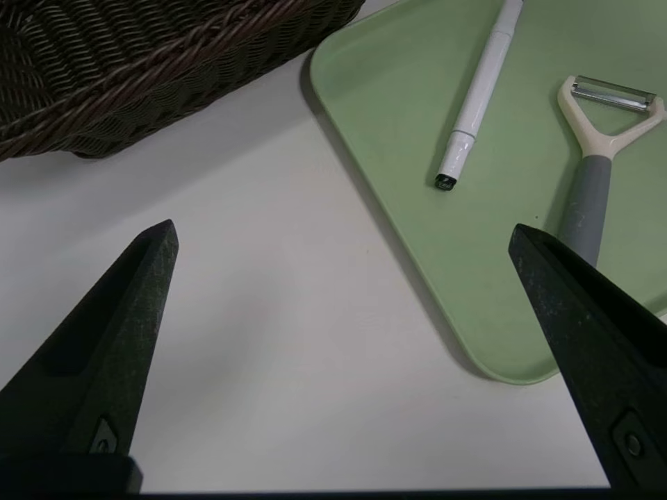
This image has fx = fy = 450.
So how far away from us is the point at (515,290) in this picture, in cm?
29.0 cm
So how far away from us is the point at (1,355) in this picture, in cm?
28.7 cm
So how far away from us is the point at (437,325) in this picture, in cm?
28.8 cm
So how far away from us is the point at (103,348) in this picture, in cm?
7.6 cm
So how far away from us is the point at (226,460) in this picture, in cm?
27.1 cm
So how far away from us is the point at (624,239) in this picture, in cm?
29.6 cm
